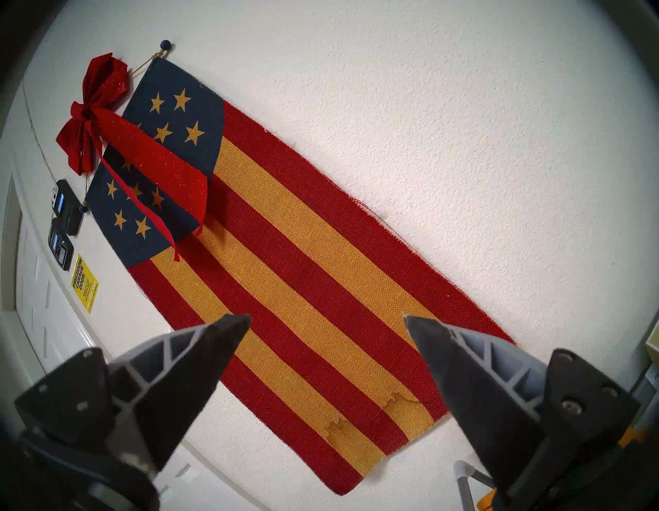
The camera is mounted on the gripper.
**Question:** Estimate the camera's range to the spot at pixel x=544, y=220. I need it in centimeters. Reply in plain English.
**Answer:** From where the picture was taken, the spot at pixel x=544, y=220 is about 26.4 cm away.

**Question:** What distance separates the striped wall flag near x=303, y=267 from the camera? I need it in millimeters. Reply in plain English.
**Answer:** The distance from the camera to the striped wall flag near x=303, y=267 is 329 mm.

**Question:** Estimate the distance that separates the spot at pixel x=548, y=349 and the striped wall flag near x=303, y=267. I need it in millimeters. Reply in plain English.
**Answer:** Taking depth into account, the spot at pixel x=548, y=349 and the striped wall flag near x=303, y=267 are 338 mm apart.

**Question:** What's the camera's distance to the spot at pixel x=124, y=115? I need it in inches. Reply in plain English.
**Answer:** The spot at pixel x=124, y=115 is at a depth of 15.0 in.

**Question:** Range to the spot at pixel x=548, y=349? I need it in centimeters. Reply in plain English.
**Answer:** The spot at pixel x=548, y=349 appears at a camera distance of 27.4 cm.

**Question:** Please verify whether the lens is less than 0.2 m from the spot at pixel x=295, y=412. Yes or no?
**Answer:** no

